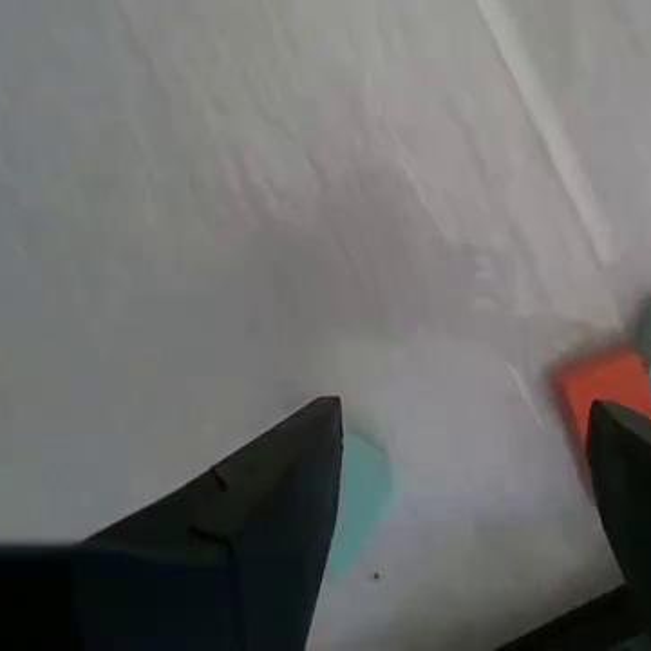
If the gripper travels 6.4 cm the way it's pointing, do its fingertips pass the point level with the teal block at pixel <364, 498>? Return a boolean.
False

If the fingertips moved straight toward the orange-red block at pixel <604, 387> and could travel 20 cm, would they fall short of it? Return a boolean.
False

In the photo, is the teal block at pixel <364, 498> further right or further left than the orange-red block at pixel <604, 387>?
Left

For the gripper to move toward the teal block at pixel <364, 498>, is the correct image-space direction up or down?
Down

